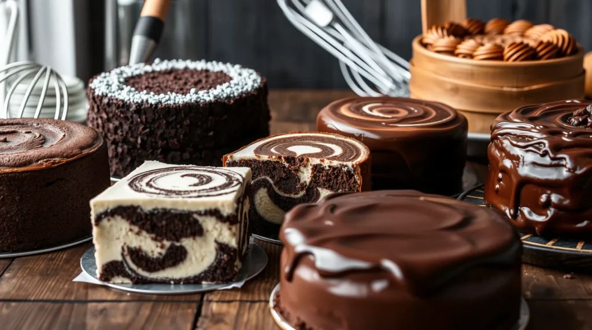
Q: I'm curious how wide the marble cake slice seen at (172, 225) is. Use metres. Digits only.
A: 0.123
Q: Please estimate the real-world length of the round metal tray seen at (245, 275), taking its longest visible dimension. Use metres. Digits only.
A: 0.142
